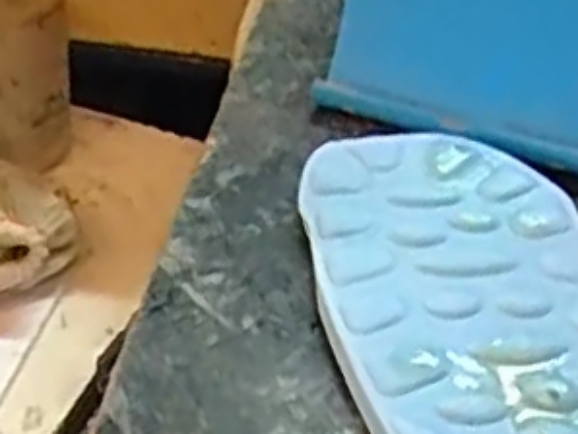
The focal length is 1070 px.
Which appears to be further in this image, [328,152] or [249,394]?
[328,152]

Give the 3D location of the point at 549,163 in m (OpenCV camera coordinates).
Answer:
(0.080, -0.016, 0.331)

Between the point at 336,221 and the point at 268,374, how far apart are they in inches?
2.04

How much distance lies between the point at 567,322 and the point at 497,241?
3.2cm

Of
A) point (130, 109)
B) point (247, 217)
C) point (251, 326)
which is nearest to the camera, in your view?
point (251, 326)

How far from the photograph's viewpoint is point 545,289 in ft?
0.900

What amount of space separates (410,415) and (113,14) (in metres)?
0.470

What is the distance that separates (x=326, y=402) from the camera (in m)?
0.259

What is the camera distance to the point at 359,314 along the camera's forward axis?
26.8 cm

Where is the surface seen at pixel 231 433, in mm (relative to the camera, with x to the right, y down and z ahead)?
(-13, 50, 251)

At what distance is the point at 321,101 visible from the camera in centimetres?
35.7

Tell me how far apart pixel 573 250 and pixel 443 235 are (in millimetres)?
34

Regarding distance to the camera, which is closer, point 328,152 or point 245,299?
point 245,299

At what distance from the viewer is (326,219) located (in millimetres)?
299

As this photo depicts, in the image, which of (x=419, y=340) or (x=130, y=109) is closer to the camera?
(x=419, y=340)

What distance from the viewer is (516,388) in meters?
0.248

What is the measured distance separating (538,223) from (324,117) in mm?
92

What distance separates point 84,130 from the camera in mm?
664

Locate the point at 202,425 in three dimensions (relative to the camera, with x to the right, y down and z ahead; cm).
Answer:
(-2.0, 4.9, 25.3)

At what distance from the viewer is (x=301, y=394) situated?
26.1 cm

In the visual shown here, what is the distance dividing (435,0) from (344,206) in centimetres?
8.9

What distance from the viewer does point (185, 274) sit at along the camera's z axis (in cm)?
29.6

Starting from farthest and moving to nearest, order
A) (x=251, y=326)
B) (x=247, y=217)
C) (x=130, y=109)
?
(x=130, y=109)
(x=247, y=217)
(x=251, y=326)
